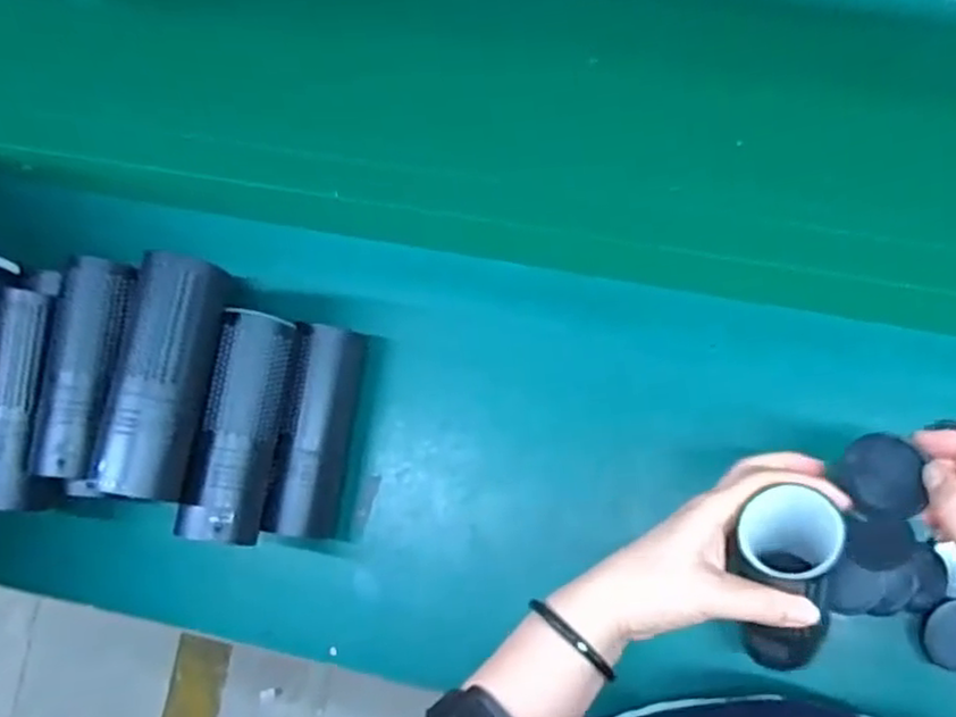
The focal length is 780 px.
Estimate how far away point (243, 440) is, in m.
0.535
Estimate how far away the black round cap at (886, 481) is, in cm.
42.5
